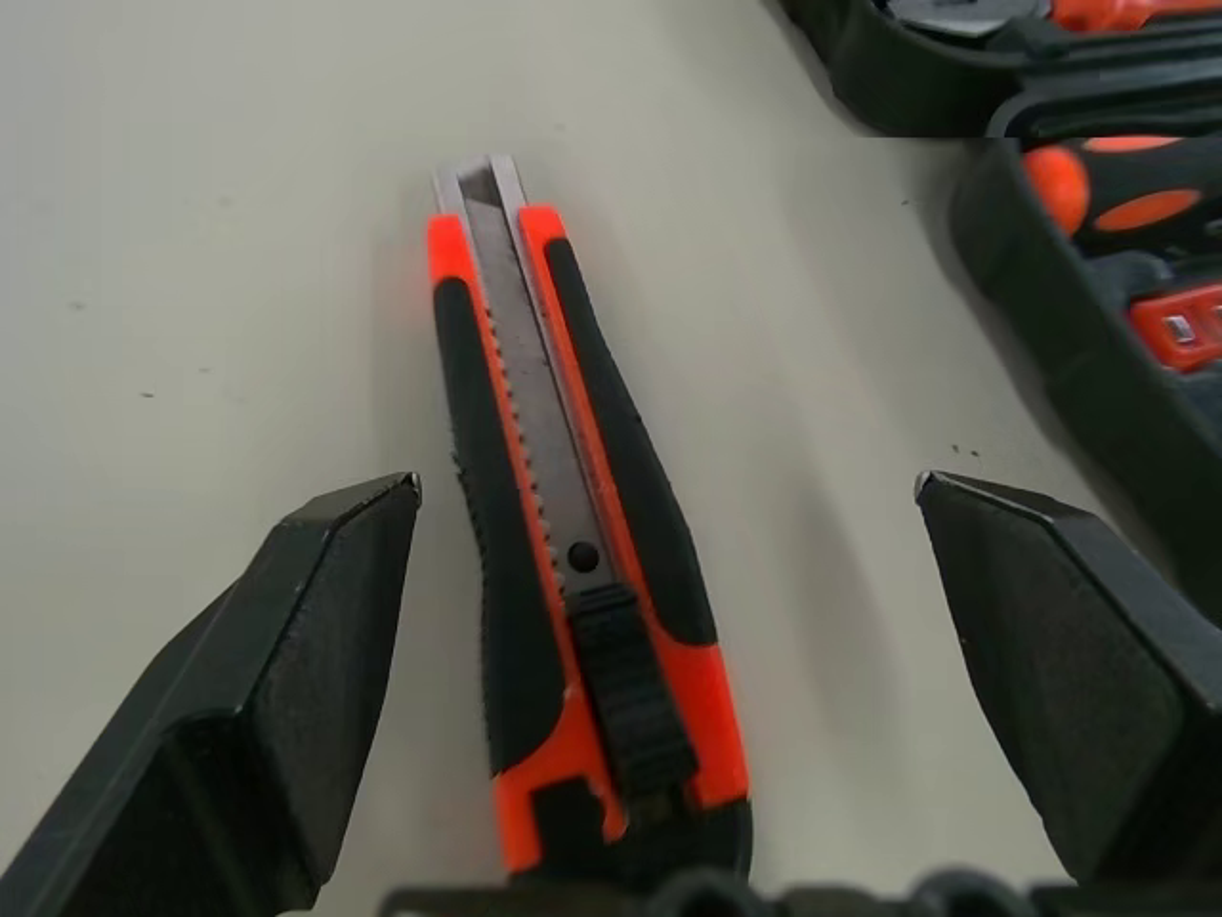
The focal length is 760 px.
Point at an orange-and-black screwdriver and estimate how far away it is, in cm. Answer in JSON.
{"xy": [1117, 191], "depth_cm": 16.8}
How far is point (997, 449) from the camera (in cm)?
15.5
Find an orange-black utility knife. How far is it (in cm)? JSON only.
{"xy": [613, 726], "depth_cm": 9.9}
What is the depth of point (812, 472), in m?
0.146
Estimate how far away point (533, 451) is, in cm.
12.3
